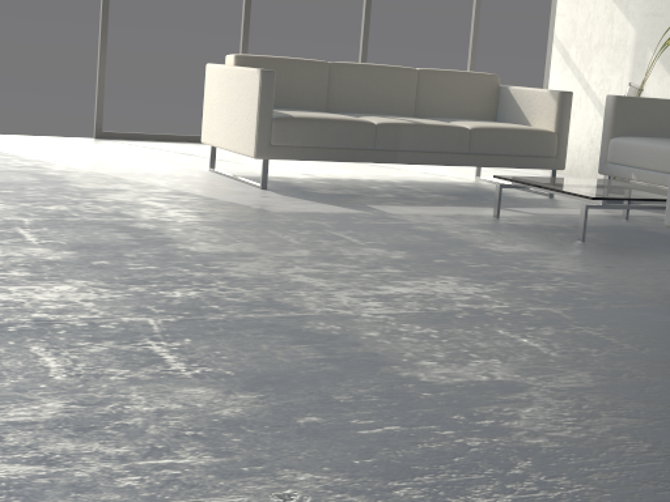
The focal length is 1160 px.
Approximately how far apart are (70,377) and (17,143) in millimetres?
5113

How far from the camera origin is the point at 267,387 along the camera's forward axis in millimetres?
2357

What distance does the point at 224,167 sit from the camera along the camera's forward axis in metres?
6.63

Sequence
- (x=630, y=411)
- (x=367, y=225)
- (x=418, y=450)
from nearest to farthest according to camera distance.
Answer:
(x=418, y=450) < (x=630, y=411) < (x=367, y=225)

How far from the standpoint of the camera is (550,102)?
21.3 feet

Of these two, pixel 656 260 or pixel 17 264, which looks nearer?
pixel 17 264

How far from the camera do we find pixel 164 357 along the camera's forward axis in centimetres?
252

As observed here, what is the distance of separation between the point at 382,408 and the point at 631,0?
5754mm

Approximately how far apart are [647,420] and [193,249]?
1921 mm

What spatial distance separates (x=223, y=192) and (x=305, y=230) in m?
1.08

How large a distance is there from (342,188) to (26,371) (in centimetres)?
382

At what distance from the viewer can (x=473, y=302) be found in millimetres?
3377

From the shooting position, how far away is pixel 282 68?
6278 millimetres

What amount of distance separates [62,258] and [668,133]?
4.05 meters

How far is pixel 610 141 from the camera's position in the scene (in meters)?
6.32

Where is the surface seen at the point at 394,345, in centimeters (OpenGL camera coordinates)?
(14, -23, -279)

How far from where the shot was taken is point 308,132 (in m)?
5.75

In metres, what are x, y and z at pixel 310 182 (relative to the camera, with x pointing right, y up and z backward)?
(-0.13, 0.37, -6.24)

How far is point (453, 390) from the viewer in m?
2.45

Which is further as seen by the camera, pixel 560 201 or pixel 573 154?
pixel 573 154

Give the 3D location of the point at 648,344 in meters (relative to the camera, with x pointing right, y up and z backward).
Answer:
(0.81, -0.24, -3.03)

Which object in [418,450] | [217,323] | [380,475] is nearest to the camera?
[380,475]

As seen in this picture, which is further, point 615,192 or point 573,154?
point 573,154
